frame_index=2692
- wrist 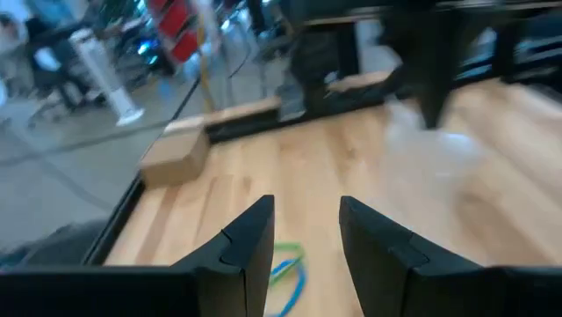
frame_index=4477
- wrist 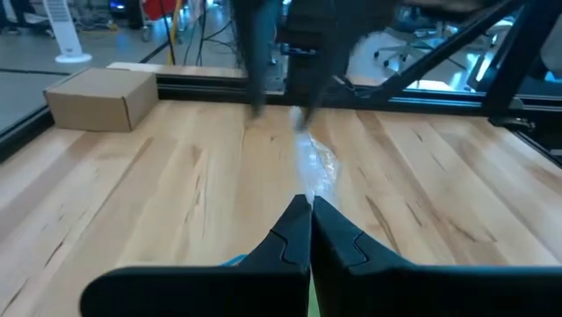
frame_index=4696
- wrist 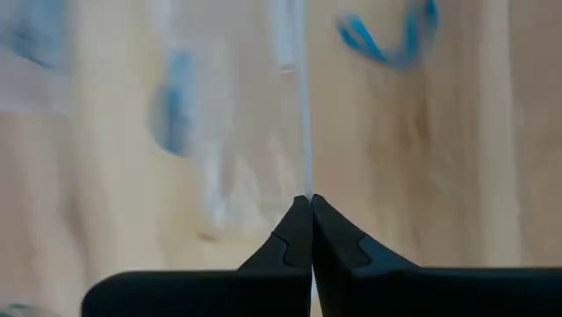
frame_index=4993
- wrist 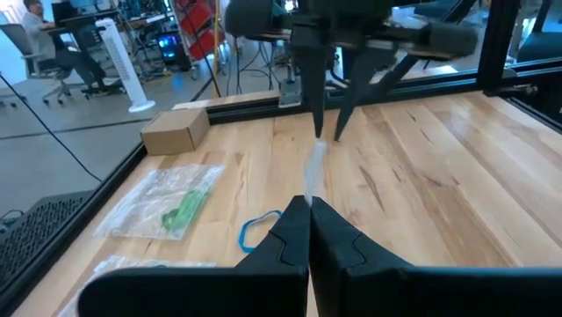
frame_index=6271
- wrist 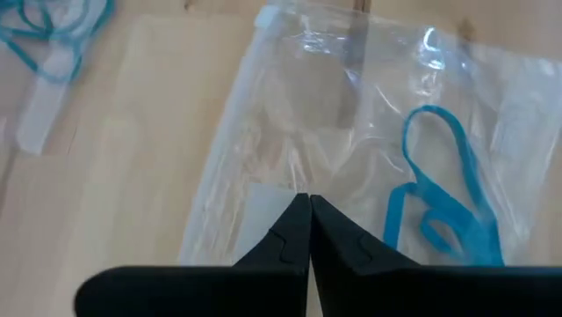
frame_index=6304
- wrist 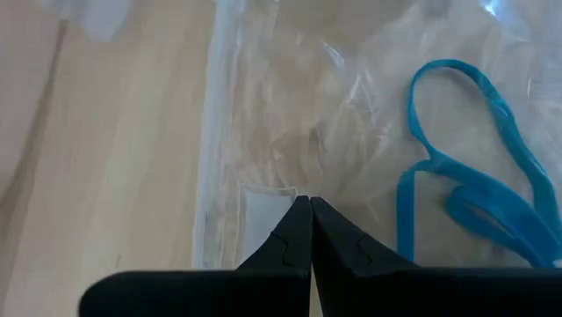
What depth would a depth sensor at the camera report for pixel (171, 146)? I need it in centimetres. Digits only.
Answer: 13
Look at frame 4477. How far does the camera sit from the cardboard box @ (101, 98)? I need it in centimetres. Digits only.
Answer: 37
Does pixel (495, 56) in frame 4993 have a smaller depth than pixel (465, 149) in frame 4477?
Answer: no
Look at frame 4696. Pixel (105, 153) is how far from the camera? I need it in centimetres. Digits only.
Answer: 24
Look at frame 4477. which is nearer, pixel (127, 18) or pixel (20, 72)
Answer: pixel (20, 72)
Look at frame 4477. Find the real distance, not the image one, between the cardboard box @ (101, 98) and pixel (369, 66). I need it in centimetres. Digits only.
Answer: 317
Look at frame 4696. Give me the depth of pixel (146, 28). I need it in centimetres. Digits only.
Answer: 22
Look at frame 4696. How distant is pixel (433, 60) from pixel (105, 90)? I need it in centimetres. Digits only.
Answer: 25
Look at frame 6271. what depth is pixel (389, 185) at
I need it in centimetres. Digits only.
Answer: 13
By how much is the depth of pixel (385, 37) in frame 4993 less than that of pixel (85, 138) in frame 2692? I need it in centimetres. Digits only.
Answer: 281
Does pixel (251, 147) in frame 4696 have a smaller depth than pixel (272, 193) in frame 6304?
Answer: no
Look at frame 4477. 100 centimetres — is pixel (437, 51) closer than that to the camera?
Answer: yes
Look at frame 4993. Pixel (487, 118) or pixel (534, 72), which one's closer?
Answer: pixel (487, 118)
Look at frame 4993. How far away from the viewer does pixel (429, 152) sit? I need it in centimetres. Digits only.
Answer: 44
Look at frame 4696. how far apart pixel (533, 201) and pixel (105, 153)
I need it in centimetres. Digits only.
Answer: 31
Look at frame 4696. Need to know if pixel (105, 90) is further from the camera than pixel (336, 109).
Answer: yes
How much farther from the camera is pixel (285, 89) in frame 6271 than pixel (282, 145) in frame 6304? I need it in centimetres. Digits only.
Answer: 2
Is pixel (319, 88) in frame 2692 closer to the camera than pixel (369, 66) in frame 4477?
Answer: yes
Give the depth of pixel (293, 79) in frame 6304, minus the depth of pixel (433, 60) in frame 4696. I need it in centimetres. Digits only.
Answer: -4
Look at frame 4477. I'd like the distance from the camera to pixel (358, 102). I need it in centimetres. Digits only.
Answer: 50
